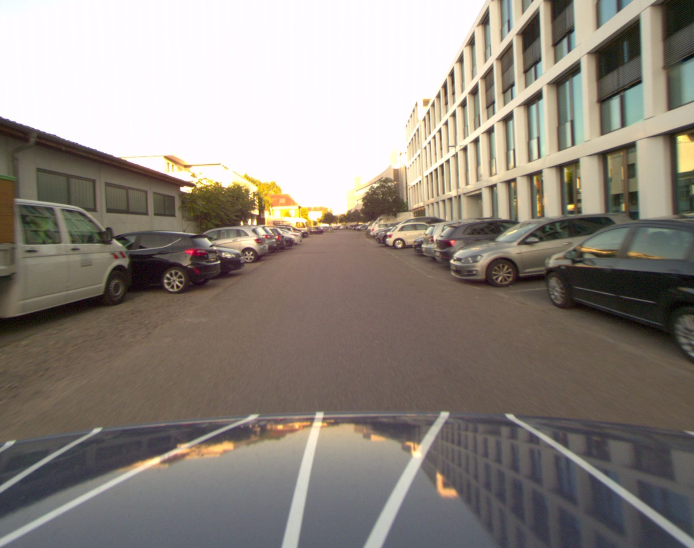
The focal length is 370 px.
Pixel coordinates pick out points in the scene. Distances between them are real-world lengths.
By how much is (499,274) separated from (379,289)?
8.92ft

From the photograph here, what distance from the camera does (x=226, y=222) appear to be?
2147 centimetres

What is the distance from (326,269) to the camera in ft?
44.1

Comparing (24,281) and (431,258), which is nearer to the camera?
(24,281)

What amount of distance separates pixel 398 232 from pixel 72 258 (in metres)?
17.0

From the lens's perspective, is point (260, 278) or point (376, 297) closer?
point (376, 297)

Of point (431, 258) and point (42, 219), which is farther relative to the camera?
point (431, 258)

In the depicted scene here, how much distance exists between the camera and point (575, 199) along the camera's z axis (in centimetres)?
1454

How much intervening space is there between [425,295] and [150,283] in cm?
618

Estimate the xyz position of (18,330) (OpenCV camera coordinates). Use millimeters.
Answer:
(-5259, 898, 5678)

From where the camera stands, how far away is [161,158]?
1649 inches

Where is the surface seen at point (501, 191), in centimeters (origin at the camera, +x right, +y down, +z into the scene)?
(854, -466, 2096)

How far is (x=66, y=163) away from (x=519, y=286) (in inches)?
490

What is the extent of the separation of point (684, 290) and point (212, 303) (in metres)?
7.46

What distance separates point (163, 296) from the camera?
8.72 metres

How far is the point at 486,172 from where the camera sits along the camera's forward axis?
23.3 m

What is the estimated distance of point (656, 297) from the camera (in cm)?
438

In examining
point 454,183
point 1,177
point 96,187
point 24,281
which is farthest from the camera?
point 454,183

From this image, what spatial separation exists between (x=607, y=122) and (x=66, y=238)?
15.5 meters

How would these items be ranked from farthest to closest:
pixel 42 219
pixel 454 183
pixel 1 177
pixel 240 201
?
pixel 454 183 > pixel 240 201 > pixel 1 177 > pixel 42 219

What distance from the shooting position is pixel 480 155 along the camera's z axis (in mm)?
25650

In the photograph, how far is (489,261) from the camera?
8516 millimetres

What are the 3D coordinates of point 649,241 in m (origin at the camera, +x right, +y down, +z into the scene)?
(3.55, -0.42, 4.64)
